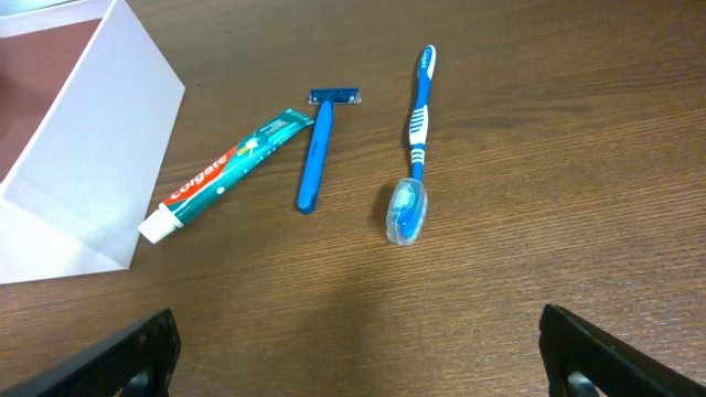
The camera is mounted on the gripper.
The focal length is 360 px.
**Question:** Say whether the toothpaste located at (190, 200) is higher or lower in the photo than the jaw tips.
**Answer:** Higher

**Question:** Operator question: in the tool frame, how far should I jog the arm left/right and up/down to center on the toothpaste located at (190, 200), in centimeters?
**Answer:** 11.0 cm left, then 3.2 cm down

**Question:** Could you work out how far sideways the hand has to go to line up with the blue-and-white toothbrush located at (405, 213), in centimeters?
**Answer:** 3.1 cm right

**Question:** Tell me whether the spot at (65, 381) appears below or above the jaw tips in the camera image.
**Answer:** Below

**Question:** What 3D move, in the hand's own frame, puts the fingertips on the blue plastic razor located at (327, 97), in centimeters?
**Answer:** 2.0 cm left, then 2.3 cm up, then 23.0 cm forward

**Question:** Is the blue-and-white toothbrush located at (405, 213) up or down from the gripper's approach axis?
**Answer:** Down

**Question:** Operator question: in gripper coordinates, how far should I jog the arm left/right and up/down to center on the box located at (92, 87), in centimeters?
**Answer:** 16.8 cm left, then 4.0 cm up

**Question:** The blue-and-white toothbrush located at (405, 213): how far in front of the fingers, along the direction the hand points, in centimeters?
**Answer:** Approx. 11.3 cm

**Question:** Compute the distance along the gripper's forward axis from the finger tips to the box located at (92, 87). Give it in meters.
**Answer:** Approx. 0.165 m

